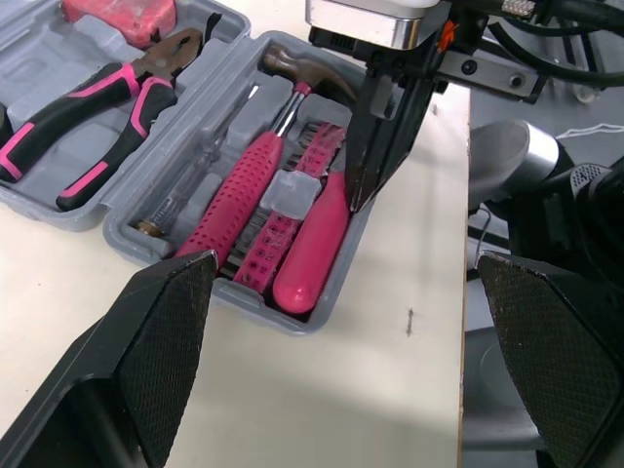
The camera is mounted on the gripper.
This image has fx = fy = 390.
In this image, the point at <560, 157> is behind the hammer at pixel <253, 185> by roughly 0.17 metres.
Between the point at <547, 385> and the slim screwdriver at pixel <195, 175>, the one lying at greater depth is the slim screwdriver at pixel <195, 175>.
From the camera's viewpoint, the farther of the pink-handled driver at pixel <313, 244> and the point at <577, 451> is the pink-handled driver at pixel <313, 244>.
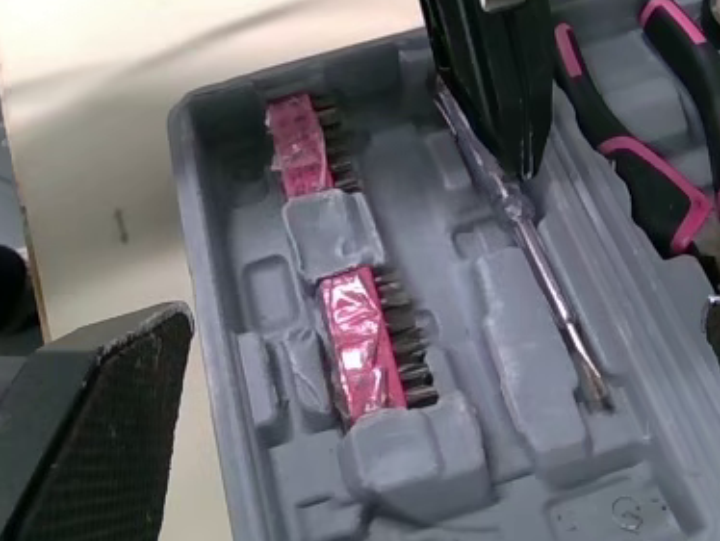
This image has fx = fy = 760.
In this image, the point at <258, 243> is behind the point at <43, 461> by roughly 0.19 metres.
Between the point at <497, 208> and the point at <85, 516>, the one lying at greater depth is the point at <497, 208>.
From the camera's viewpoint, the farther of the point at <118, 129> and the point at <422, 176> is the point at <118, 129>.
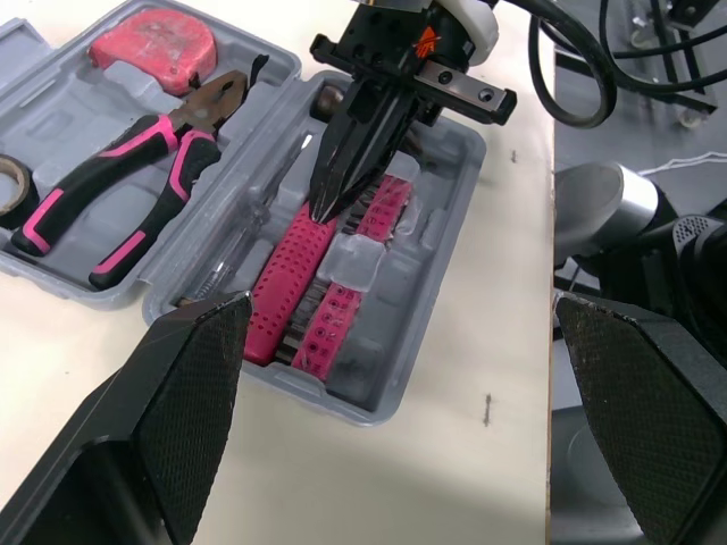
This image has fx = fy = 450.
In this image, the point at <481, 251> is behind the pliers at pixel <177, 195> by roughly 0.04 metres.
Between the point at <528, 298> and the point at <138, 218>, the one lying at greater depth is the point at <528, 298>.
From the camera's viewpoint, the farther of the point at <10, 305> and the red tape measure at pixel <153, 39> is the red tape measure at pixel <153, 39>.
